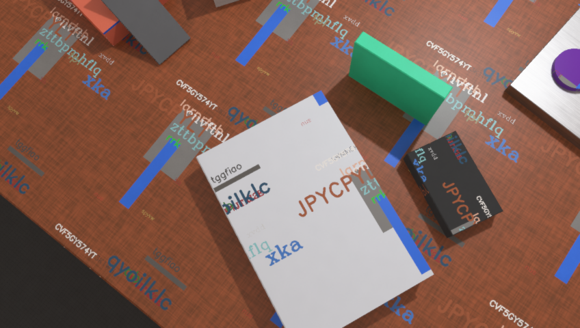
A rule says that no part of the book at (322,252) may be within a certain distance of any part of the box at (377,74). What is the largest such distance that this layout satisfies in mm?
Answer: 40
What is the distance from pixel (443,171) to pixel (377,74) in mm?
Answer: 107
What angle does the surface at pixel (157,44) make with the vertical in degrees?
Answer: 62
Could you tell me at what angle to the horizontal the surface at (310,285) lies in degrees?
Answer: 0
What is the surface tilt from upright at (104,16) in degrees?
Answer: 90
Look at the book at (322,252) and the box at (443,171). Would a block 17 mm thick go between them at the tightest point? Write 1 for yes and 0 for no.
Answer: 1
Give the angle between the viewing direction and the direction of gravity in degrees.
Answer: 14
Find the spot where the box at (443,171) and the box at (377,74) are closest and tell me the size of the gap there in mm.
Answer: 20
